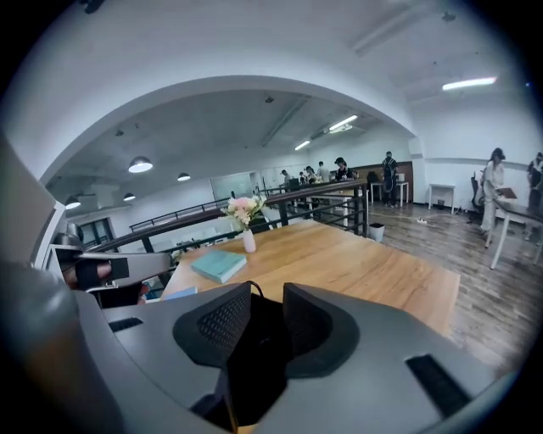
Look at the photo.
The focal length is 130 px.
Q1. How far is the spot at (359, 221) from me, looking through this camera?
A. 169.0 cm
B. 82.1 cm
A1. A

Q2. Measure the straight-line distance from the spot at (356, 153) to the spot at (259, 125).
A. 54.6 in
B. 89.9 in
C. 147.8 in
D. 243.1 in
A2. C

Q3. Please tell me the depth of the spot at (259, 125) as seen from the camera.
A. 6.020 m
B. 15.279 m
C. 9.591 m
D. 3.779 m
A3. D

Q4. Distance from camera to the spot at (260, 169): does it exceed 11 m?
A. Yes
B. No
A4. B

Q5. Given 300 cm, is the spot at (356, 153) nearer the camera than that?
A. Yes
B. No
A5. B

